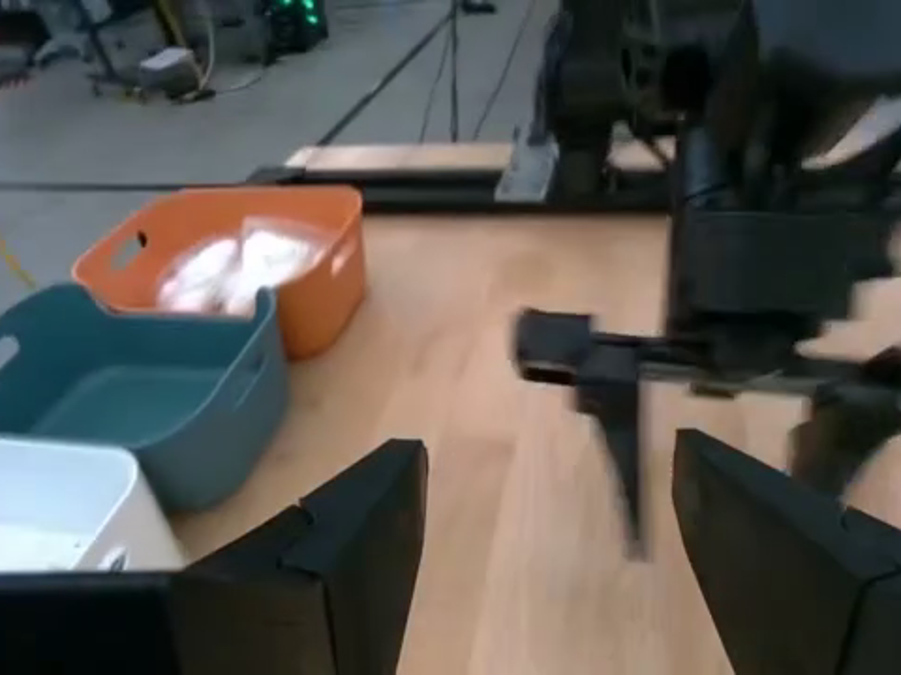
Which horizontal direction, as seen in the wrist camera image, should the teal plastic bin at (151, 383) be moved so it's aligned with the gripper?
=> Right
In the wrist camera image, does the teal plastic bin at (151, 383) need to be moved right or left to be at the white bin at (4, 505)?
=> Left
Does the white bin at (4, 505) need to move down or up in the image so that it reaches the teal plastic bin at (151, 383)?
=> Up
